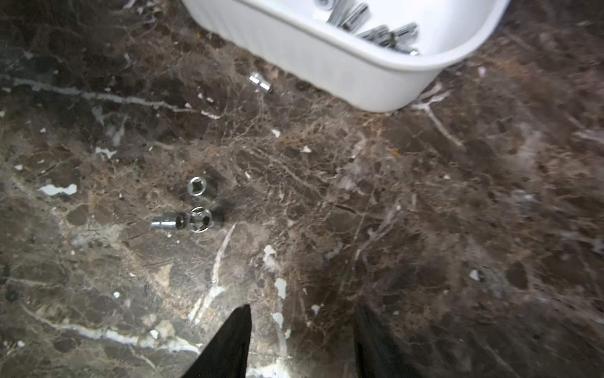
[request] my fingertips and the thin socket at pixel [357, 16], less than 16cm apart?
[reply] no
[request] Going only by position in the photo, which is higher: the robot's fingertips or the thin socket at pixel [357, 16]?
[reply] the thin socket at pixel [357, 16]
